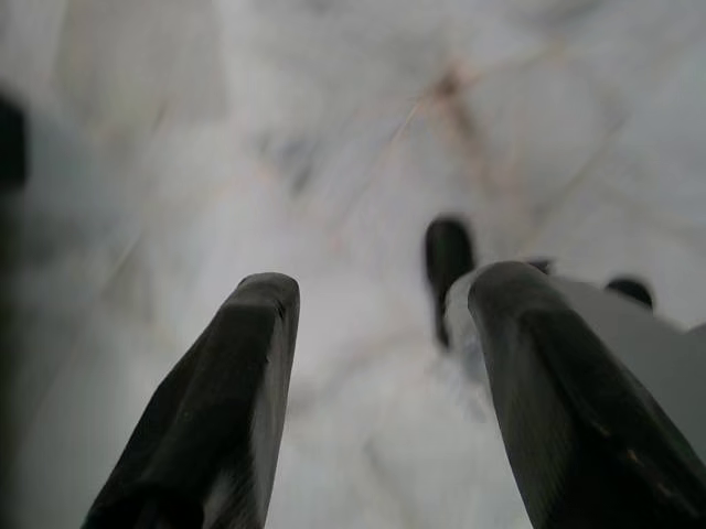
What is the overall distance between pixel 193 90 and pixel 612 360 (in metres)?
0.736

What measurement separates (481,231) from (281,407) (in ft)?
1.973

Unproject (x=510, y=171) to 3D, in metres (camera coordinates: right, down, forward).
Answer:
(0.226, -0.130, 0.646)

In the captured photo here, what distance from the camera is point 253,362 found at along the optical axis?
64mm

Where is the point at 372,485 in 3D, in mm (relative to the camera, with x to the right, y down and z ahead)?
(31, 360, 723)

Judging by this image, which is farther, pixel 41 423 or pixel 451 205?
pixel 41 423

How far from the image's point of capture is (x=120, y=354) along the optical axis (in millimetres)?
848

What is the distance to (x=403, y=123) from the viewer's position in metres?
0.638

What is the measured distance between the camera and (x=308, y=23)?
0.634 meters

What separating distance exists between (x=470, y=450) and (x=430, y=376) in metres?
0.136

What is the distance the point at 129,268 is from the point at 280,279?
2.708 feet

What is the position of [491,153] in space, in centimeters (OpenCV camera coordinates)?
(19.8, -15.5, 64.3)

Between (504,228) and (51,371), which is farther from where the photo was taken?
(51,371)

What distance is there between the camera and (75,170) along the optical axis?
0.846m

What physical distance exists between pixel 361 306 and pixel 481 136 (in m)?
0.303

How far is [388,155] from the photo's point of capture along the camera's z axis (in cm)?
64.6

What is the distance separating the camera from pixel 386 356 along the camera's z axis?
69.2 centimetres

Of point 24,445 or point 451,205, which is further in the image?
point 24,445

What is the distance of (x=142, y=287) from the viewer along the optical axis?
81.1cm

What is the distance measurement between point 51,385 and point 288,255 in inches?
23.14

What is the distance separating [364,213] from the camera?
2.180 feet
